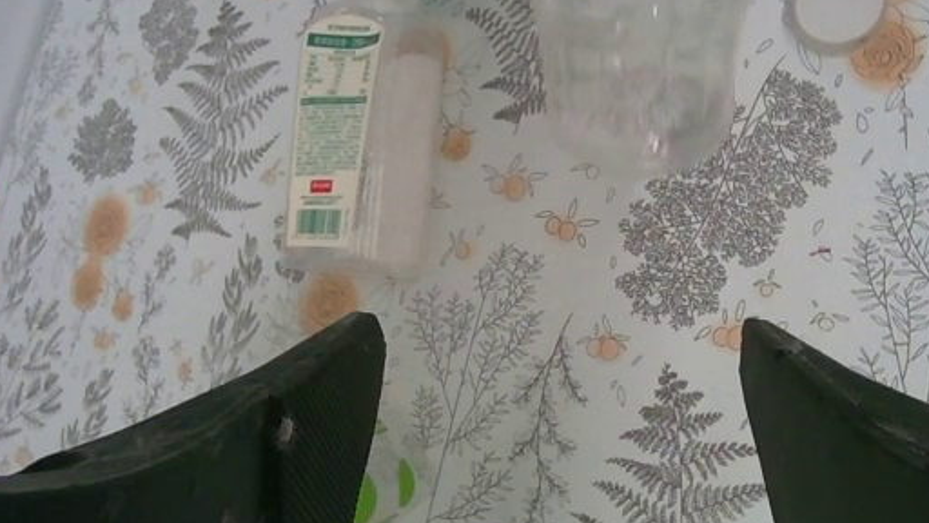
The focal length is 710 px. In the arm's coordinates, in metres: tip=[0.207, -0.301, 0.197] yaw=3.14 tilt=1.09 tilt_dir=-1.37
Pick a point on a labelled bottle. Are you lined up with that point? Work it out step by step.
Labelled bottle: at (371, 48)
Spot straight below the gripper: (712, 351)
Gap right in the picture ≈ -0.148 m
Gap up in the picture ≈ 0.145 m
Picture right, in the arm's axes = (cos(yaw), sin(yaw)) = (cos(3.14), sin(3.14)) = (-1.000, 0.002)
Picture up, in the arm's axes = (-sin(yaw), cos(yaw)) = (-0.002, -1.000)
Move = gap right × picture right + gap up × picture up = -0.148 × (-1.000, 0.002) + 0.145 × (-0.002, -1.000) = (0.148, -0.145) m
New position = tip + move = (0.207, -0.301) + (0.148, -0.145) = (0.355, -0.446) m
Length of the move = √(0.148² + (-0.145)²) = 0.207 m
Lined up (within 0.02 m)? 0.207 ≥ 0.02, so no
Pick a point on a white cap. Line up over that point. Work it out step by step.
White cap: at (835, 11)
Spot straight below the gripper: (712, 351)
Gap right in the picture ≈ 0.062 m
Gap up in the picture ≈ 0.146 m
Picture right, in the arm's axes = (cos(yaw), sin(yaw)) = (cos(3.14), sin(3.14)) = (-1.000, 0.002)
Picture up, in the arm's axes = (-sin(yaw), cos(yaw)) = (-0.002, -1.000)
Move = gap right × picture right + gap up × picture up = 0.062 × (-1.000, 0.002) + 0.146 × (-0.002, -1.000) = (-0.062, -0.146) m
New position = tip + move = (0.207, -0.301) + (-0.062, -0.146) = (0.145, -0.447) m
Length of the move = √((-0.062)² + (-0.146)²) = 0.159 m
Already lined up (within 0.02 m)? 0.159 ≥ 0.02, so no
